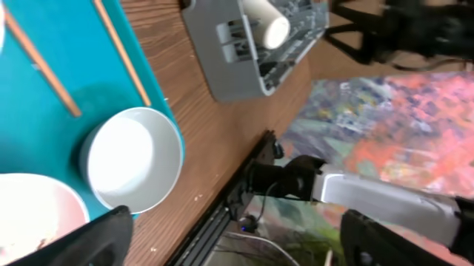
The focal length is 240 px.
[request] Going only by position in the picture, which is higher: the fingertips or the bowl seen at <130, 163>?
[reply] the bowl seen at <130, 163>
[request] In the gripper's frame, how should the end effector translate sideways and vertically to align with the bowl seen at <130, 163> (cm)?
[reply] left 13.7 centimeters and down 9.9 centimeters
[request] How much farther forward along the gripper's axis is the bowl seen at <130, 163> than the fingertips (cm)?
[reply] 19.0 centimeters
